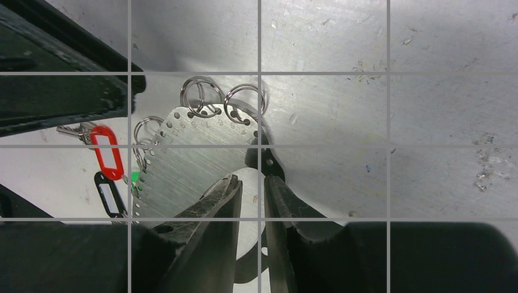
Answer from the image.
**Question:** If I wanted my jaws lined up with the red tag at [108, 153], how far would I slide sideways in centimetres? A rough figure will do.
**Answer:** Left by 12cm

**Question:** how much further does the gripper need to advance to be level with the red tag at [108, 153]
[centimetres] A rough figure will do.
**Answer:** About 5cm

